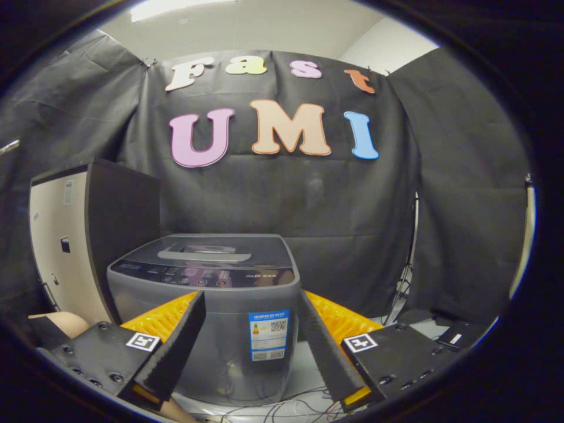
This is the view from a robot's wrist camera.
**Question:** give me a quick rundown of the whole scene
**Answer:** A dark grey top-loading washing machine with a blue and white label stands between two open gripper fingers, with a tall cabinet-like box to its left. Black fabric hangs behind, with colourful letters spelling "Fast UMI". Some loose cables lie on the floor near the machine.

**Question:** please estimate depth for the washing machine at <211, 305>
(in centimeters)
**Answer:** About 23.0 cm

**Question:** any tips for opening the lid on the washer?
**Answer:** Lift it gently from its front edge with the fingertips, and stop if it resists.

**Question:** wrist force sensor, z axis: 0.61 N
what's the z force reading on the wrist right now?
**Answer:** The wrist z-axis force reads 0.61 N.

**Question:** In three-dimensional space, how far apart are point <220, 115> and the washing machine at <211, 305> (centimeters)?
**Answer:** About 78.6 cm

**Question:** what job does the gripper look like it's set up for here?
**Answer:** It looks like it's about to operate or open the washing machine in front of it, though nothing is being gripped yet.

